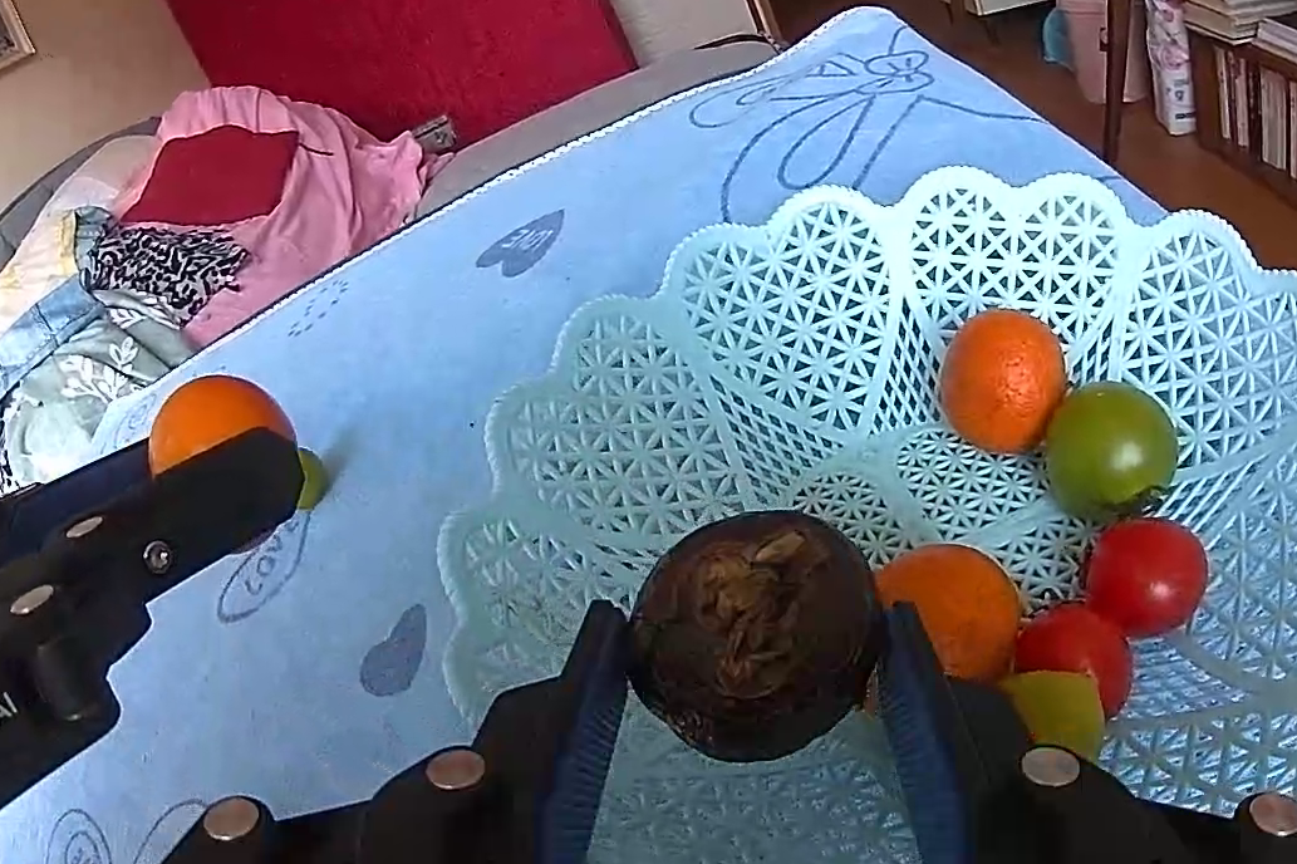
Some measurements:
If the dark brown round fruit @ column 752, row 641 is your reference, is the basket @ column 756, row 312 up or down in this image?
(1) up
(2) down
1
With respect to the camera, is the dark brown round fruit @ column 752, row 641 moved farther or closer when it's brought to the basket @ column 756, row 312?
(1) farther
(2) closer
1
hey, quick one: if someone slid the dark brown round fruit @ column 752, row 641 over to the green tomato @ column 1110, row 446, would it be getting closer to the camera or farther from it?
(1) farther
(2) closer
1
